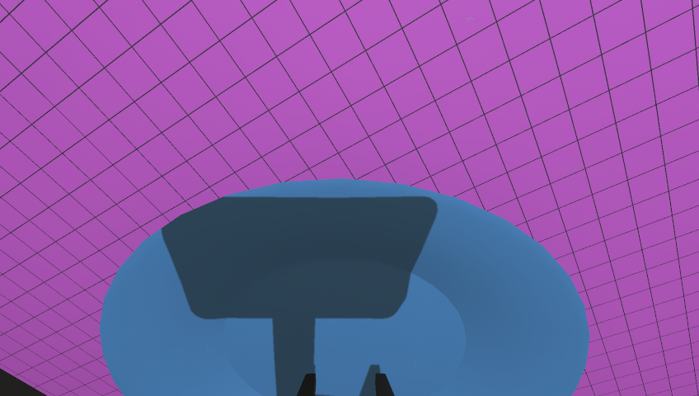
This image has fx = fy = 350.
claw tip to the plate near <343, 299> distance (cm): 3.4
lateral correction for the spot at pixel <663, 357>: right
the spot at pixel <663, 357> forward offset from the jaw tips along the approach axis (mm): 11
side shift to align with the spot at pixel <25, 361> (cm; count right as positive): -14.7
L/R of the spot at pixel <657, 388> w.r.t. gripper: right
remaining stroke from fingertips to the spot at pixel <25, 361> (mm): 20
